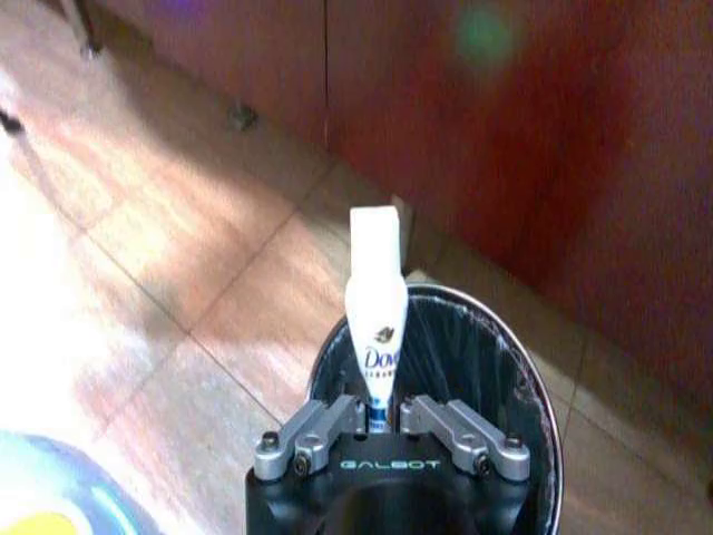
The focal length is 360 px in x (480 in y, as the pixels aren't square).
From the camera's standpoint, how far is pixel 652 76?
11.97 inches

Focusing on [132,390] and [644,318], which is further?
[132,390]

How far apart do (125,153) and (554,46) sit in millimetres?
903

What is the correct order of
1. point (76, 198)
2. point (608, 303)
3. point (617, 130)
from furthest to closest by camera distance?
1. point (76, 198)
2. point (608, 303)
3. point (617, 130)

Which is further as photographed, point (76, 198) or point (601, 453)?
point (76, 198)

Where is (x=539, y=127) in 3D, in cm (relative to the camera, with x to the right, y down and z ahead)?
(19.1, -11.6, 38.0)

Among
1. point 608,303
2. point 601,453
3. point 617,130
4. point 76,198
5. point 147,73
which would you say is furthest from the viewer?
point 147,73

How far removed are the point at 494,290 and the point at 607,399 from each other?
0.232 metres

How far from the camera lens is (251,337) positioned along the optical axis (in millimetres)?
651

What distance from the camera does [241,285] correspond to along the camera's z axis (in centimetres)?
69.9

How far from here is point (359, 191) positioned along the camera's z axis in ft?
2.719

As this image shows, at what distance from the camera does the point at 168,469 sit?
552mm

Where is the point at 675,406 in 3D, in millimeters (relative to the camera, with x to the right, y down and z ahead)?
(544, 169, 615)

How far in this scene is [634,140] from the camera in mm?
334

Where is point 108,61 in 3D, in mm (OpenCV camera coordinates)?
(-712, -456, 1031)

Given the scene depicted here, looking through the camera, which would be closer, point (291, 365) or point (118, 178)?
point (291, 365)

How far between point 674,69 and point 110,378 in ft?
2.599

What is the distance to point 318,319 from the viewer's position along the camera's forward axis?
26.58 inches

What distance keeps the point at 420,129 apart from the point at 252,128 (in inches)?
23.03

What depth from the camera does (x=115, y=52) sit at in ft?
3.448

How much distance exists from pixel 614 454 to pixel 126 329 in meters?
0.844

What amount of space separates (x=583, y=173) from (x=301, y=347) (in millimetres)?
467

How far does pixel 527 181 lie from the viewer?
1.364 feet
